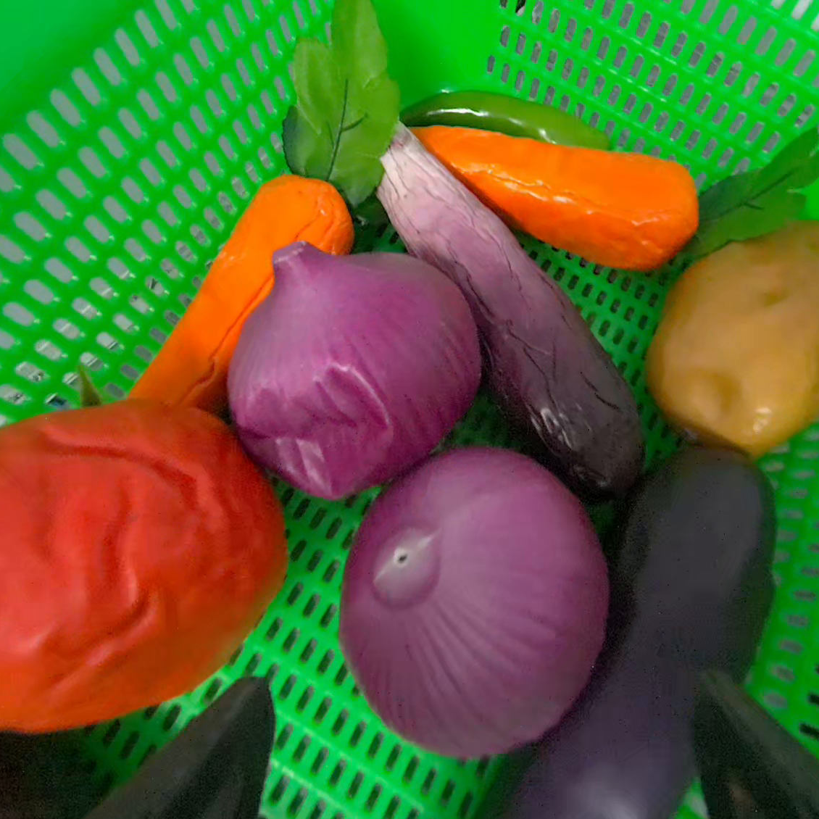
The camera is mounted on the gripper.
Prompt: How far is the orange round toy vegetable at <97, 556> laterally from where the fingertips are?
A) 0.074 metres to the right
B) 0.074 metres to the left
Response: B

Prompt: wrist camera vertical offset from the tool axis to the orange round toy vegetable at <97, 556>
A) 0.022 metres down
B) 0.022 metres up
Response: B

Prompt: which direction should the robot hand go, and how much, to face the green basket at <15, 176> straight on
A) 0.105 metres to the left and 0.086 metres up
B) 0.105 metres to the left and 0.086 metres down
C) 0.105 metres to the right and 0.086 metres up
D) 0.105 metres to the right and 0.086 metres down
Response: A

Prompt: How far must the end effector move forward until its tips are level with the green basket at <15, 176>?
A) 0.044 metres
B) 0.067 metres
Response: B

